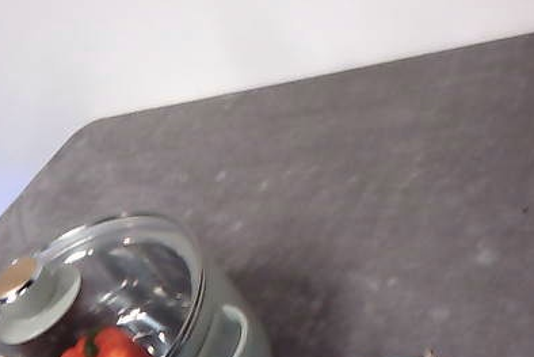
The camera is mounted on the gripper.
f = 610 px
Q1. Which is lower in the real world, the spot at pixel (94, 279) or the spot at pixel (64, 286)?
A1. spot at pixel (94, 279)

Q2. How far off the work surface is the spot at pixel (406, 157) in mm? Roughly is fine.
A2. 0

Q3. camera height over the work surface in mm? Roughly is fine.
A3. 387

